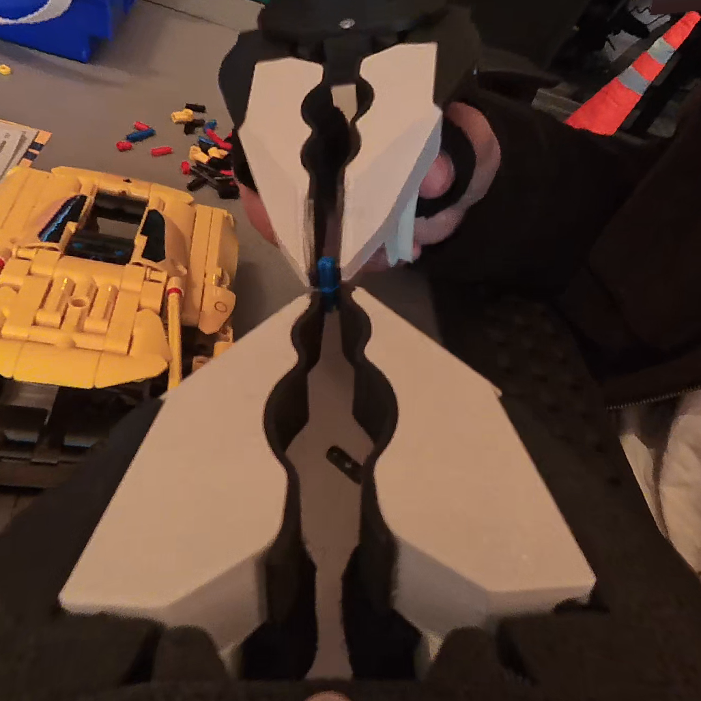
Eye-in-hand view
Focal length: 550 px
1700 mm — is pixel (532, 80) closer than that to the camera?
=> yes
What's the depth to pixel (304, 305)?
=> 123 mm
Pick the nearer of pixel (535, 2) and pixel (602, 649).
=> pixel (602, 649)
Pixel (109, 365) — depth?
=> 186 mm
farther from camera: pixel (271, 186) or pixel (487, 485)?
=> pixel (271, 186)
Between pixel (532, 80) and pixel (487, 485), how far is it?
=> 947 mm
